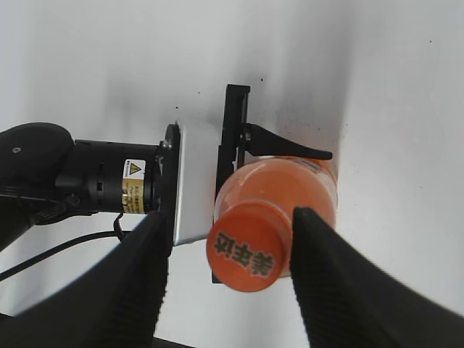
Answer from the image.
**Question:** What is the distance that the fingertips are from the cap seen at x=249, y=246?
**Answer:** 0.7 cm

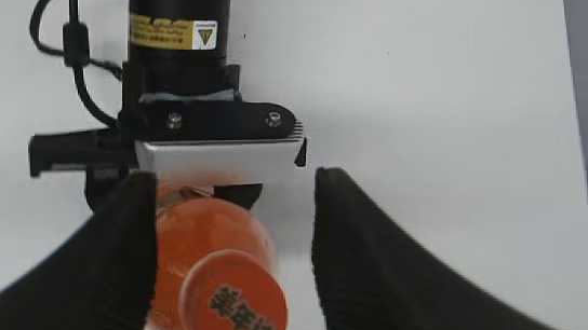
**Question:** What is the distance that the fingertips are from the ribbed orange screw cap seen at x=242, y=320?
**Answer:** 4.4 cm

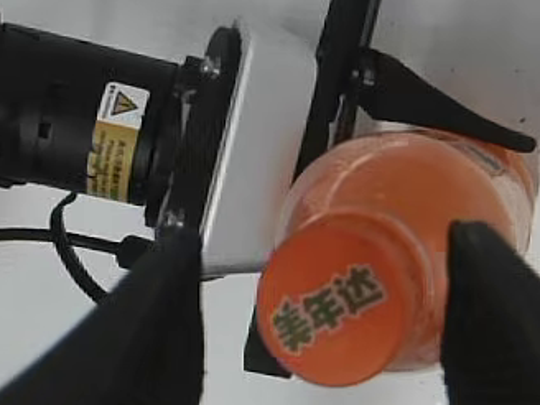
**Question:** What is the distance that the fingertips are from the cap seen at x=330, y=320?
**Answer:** 2.2 cm

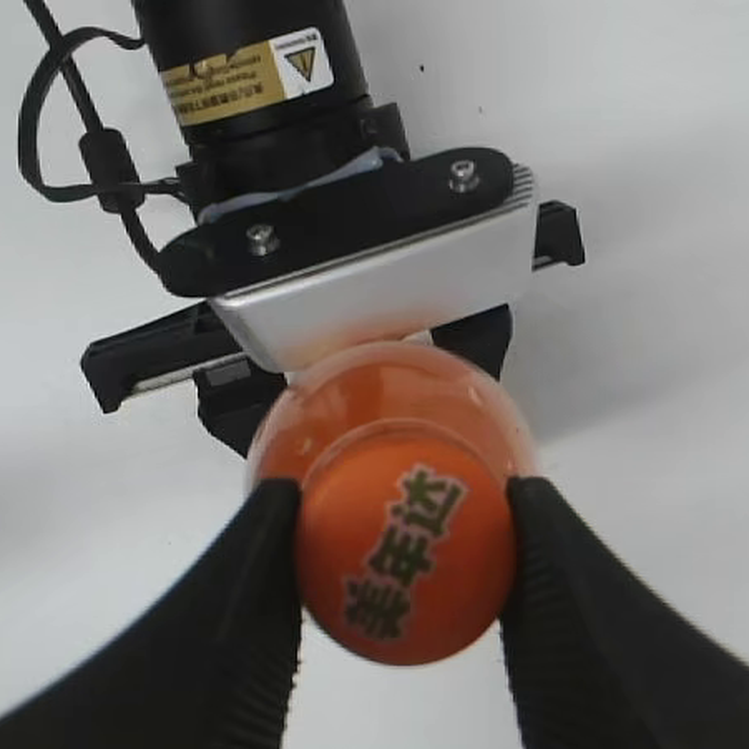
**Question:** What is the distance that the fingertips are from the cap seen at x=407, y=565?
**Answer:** 1.7 cm

